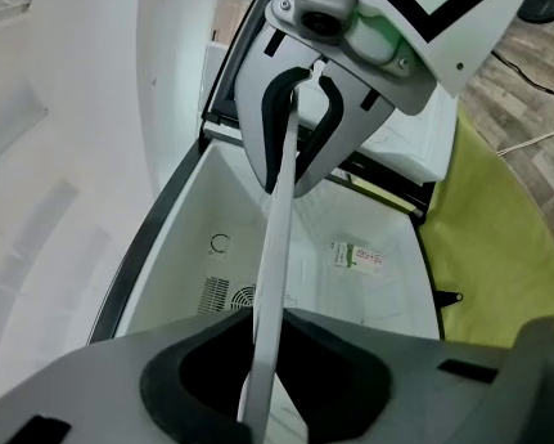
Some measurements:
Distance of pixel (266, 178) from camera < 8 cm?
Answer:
no
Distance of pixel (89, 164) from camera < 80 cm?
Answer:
no
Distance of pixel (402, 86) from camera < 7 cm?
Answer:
no
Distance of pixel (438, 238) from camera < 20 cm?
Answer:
no
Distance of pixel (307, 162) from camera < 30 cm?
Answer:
yes
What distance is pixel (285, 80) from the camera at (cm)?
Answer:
9.9 cm from the camera.
